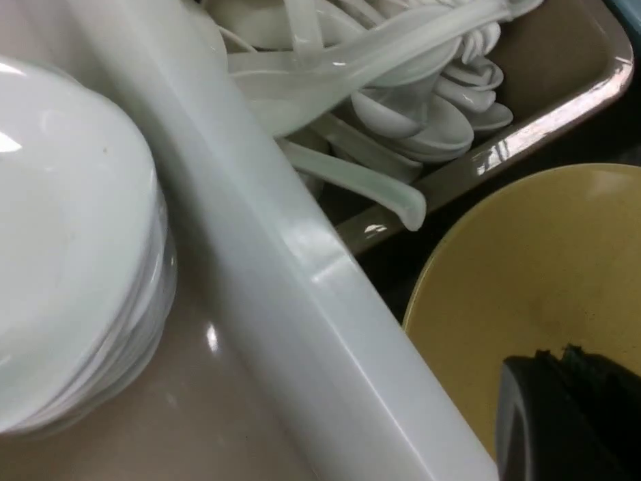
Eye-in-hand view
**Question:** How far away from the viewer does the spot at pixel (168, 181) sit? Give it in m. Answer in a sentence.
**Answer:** The distance from the camera to the spot at pixel (168, 181) is 0.255 m.

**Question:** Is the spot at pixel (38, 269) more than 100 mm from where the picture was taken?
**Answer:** yes

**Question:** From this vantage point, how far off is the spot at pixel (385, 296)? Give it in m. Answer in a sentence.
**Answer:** The spot at pixel (385, 296) lies at roughly 0.348 m from the camera.

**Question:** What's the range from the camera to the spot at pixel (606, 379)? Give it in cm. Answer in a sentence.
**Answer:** The range from the camera to the spot at pixel (606, 379) is 10.3 cm.

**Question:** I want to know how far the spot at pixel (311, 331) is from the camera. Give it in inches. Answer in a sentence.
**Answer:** The z-distance from the camera to the spot at pixel (311, 331) is 8.0 in.

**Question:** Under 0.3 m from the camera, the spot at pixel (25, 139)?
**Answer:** yes

